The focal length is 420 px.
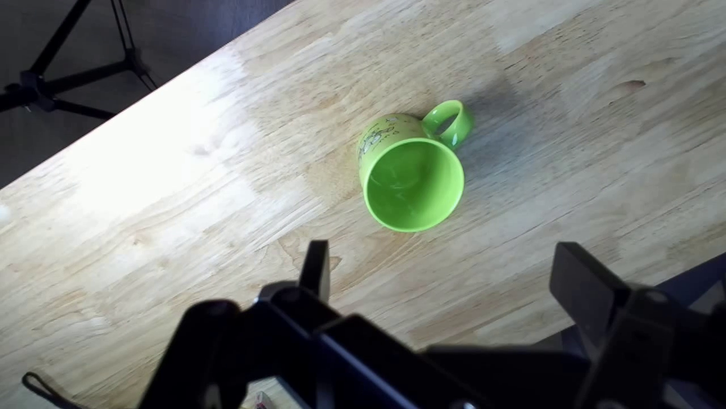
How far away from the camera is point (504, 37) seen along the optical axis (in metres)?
0.396

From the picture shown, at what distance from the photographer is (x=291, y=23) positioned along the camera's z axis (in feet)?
1.224

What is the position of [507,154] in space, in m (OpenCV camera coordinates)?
(0.154, -0.056, 0.448)

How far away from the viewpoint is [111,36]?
97.6 centimetres

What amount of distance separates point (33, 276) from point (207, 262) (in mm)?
186

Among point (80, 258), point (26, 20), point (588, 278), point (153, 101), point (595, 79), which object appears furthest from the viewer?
point (26, 20)

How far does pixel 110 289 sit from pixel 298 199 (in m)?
0.240

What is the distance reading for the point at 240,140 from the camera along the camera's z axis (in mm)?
413

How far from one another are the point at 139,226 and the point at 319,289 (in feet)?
1.267

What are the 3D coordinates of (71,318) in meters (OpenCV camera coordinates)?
(-0.339, 0.129, 0.480)

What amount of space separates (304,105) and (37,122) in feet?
3.374

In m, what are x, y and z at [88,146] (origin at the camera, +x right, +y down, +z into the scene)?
(-0.266, -0.058, 0.400)

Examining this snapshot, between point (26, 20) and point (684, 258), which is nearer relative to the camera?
point (684, 258)

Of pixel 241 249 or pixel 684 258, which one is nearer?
pixel 241 249

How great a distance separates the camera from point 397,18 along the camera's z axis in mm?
380

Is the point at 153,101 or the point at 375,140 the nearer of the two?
the point at 375,140

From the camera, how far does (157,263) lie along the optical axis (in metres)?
0.462

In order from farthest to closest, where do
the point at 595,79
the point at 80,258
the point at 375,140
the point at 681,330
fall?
the point at 80,258, the point at 595,79, the point at 375,140, the point at 681,330

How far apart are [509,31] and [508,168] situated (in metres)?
0.139

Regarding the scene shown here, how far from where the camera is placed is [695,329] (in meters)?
0.112

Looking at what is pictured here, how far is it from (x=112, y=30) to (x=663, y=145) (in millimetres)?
1106

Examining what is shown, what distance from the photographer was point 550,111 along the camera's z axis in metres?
0.432

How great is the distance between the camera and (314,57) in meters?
0.387
